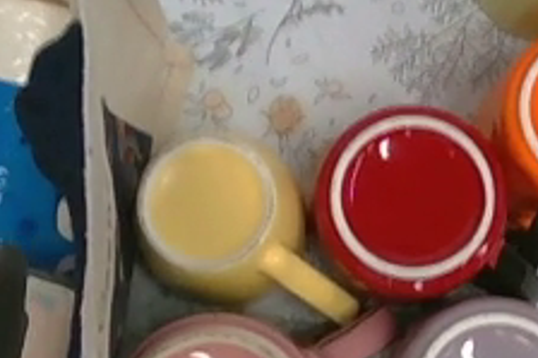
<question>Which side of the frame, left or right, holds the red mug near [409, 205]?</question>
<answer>Right.</answer>
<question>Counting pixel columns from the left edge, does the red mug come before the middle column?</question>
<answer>No.</answer>
